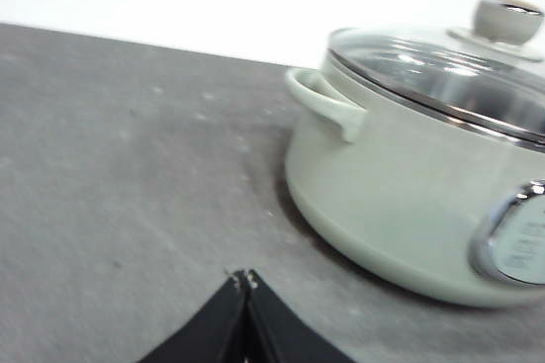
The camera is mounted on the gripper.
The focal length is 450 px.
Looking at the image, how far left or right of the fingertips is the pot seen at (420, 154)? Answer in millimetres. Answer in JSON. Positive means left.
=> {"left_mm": -105}
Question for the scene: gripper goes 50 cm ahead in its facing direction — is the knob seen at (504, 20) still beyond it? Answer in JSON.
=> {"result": false}
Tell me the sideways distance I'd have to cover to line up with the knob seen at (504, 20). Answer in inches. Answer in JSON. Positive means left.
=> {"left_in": -7.0}
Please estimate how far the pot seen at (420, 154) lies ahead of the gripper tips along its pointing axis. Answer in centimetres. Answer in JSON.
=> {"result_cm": 14.5}
